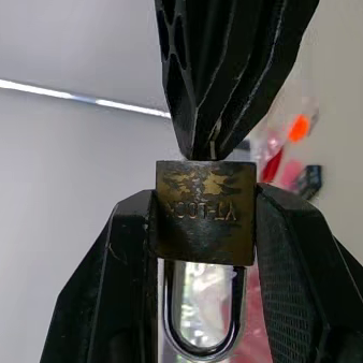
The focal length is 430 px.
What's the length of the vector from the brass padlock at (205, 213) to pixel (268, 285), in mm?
around 21mm
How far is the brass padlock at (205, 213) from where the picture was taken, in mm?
around 97mm
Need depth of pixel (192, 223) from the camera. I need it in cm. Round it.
around 10cm
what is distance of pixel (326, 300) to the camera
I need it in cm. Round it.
around 6cm
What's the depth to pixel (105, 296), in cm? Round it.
around 6cm
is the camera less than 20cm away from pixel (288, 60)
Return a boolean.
true
